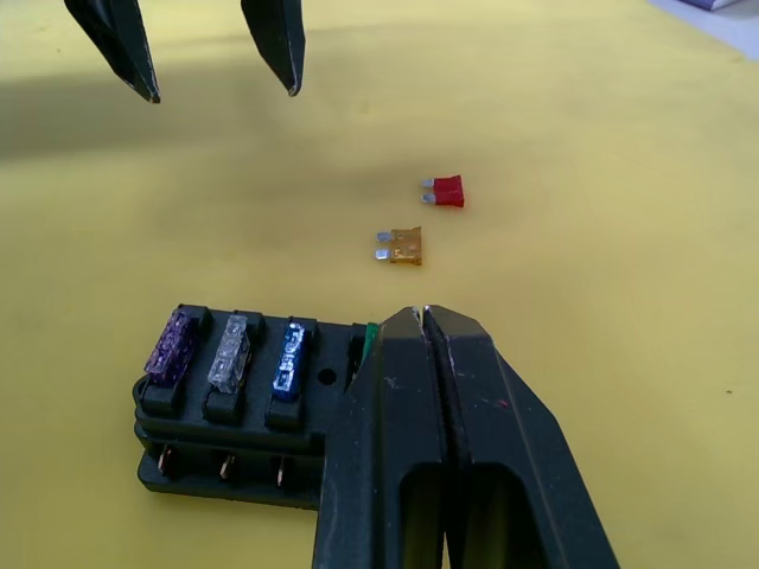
How much length does the purple fuse at pixel (172, 352) have? In millimetres, please. A rough figure will do.
Answer:
It comes to about 19 millimetres.
How much is the distance from the blue fuse at pixel (286, 388) to the purple fuse at pixel (172, 352)? In millimetres, please. A rough figure will do.
Answer:
My estimate is 31 millimetres.
